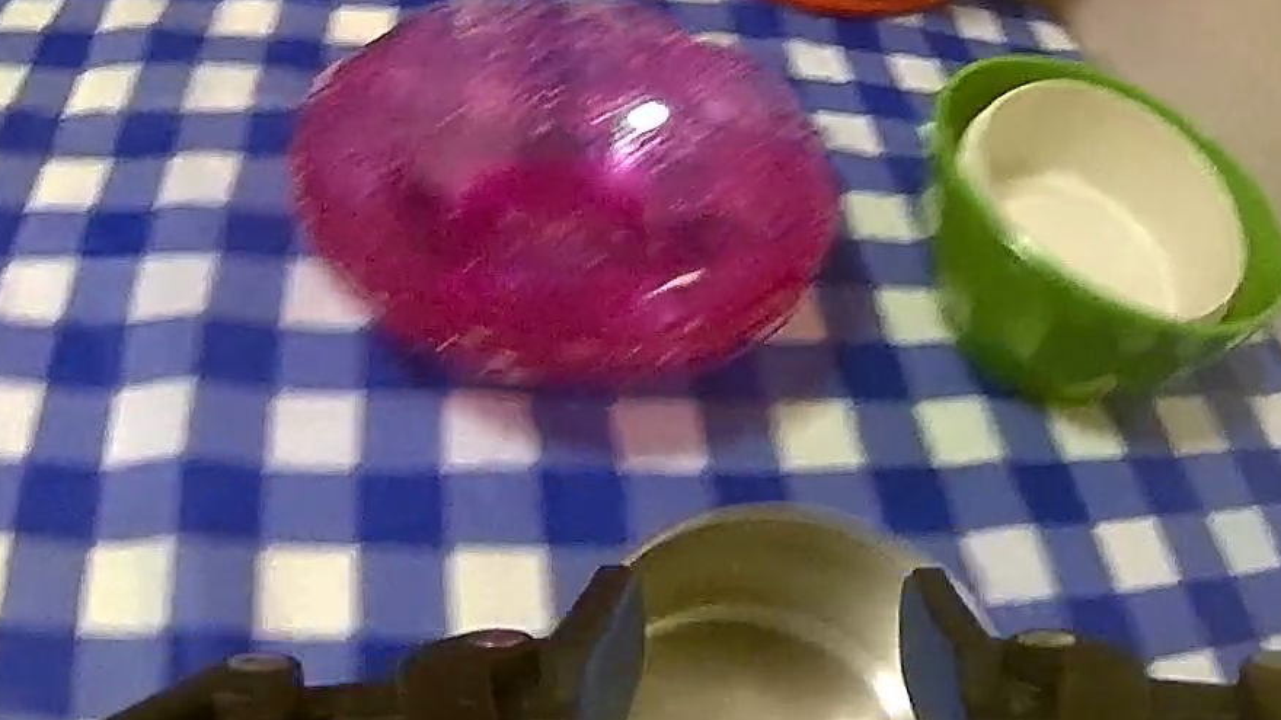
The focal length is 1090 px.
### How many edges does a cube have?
A cube has 12 edges.

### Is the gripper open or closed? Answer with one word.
Open

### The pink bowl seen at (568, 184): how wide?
18.2 cm

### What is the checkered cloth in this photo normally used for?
Covering a table

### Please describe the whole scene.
Several bowl-like containers sit on a blue and white checkered cloth. A shiny pink one is near the top, a white one is nested inside a green one on the right, and a metal one is at the bottom by the gripper. The picture is somewhat blurry.

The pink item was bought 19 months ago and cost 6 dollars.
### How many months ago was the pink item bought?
The pink item was bought 19 months ago.

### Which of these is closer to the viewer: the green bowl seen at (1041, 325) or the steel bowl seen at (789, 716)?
the steel bowl

